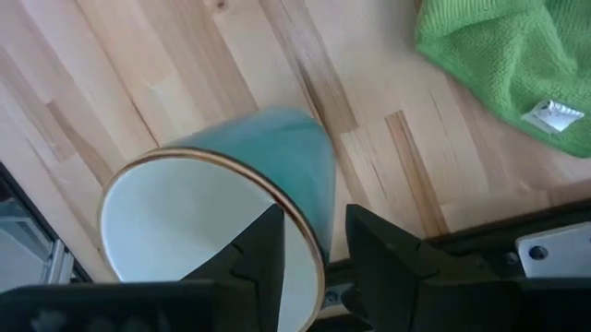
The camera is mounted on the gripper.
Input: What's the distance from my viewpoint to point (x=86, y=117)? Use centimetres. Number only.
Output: 25.1
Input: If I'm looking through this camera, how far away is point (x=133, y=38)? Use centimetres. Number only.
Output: 21.4
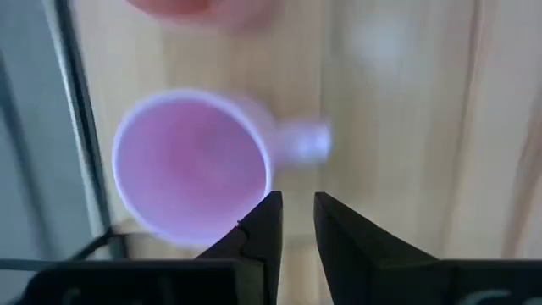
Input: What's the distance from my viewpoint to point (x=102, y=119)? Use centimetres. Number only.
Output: 25.7
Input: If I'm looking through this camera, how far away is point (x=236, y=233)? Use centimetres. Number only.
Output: 7.0
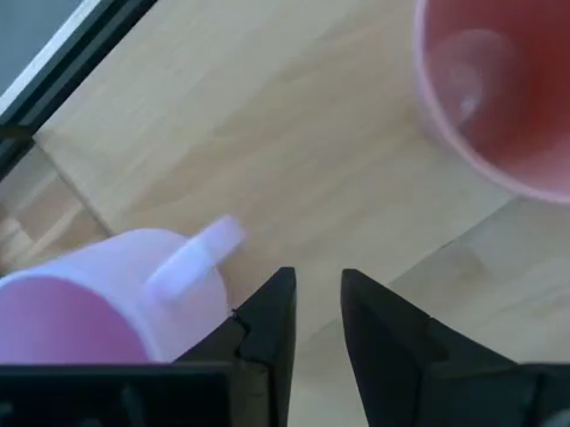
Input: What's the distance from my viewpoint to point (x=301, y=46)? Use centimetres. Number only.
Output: 21.3
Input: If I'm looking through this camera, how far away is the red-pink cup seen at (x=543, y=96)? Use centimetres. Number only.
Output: 17.9
